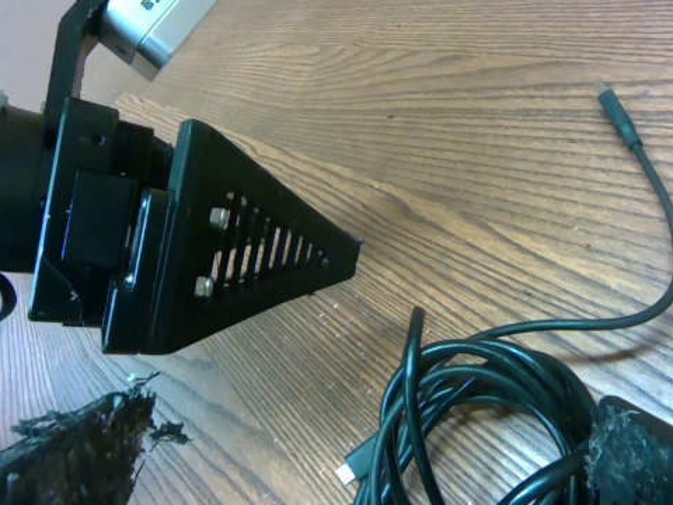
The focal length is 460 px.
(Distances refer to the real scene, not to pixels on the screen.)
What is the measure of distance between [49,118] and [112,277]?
6.0cm

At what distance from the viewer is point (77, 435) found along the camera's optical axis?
0.076 meters

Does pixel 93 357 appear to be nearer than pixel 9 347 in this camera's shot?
Yes

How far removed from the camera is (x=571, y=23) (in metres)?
0.283

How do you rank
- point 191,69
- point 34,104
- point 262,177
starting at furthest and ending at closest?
point 34,104
point 191,69
point 262,177

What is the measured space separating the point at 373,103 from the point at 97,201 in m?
0.269

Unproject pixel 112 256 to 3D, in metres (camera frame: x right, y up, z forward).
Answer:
(-0.063, -0.001, 0.135)

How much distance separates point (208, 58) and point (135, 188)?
57.9cm

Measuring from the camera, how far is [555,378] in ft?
0.525

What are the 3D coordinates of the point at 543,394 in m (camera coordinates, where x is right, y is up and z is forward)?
(0.075, -0.051, 0.159)

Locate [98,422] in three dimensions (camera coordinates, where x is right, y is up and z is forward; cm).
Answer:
(-4.0, -2.9, 8.1)

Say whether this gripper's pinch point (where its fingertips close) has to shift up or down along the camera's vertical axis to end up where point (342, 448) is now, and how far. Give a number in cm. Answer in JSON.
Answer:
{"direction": "down", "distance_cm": 6.1}

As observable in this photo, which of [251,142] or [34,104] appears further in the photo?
[34,104]

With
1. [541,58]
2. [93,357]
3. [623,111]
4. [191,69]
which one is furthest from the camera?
[191,69]

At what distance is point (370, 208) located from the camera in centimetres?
29.9

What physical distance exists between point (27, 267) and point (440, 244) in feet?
0.611

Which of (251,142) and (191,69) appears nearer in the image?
(251,142)

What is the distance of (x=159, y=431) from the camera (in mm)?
305

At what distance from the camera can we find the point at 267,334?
0.965ft

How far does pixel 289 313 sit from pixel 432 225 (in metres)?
0.106

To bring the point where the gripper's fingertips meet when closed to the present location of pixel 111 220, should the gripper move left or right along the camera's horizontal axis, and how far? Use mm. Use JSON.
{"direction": "left", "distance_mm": 71}

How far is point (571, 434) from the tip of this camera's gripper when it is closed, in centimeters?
9.9

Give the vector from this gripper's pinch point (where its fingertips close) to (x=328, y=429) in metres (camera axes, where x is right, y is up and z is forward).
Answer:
(-0.011, -0.056, 0.138)

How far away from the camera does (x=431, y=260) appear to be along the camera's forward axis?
0.822 ft

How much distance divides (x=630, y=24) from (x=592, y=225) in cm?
14.2

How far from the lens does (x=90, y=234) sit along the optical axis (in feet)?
0.433

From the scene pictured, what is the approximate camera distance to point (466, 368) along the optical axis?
173mm
